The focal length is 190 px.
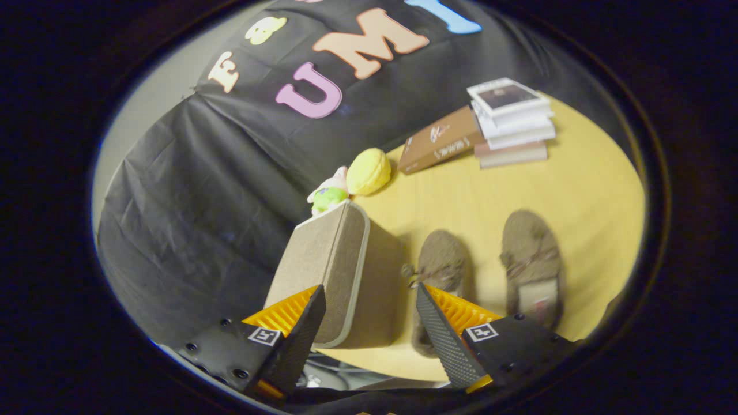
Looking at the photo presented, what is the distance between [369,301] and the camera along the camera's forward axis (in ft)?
0.86

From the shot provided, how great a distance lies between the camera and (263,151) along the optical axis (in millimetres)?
931

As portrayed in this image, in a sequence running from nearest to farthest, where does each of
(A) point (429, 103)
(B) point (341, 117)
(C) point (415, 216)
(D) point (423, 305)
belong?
(D) point (423, 305) → (C) point (415, 216) → (A) point (429, 103) → (B) point (341, 117)

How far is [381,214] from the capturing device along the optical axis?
0.52 metres

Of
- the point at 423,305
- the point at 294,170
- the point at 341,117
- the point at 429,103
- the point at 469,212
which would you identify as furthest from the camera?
the point at 294,170

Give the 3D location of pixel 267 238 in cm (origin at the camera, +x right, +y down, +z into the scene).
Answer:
(-60.4, 15.7, 95.6)

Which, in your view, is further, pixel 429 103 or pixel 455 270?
pixel 429 103

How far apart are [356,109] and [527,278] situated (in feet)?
2.88

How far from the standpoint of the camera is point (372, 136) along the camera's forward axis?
2.698 ft

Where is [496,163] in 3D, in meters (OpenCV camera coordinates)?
(0.274, -0.130, 0.344)

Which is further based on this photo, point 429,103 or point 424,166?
point 429,103

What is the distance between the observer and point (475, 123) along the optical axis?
1.158 ft

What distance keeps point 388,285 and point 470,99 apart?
810 mm

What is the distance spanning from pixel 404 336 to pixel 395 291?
0.10m

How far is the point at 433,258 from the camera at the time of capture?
25.2 cm

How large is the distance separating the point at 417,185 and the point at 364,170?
6.91 inches

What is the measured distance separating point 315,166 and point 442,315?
1083 mm

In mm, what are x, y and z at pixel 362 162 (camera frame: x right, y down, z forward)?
(-36, -191, 582)

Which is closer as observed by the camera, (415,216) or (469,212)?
(469,212)

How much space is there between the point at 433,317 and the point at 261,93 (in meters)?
1.17

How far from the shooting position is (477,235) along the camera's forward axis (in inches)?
11.57

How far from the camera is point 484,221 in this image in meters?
0.30

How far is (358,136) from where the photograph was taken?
32.98 inches
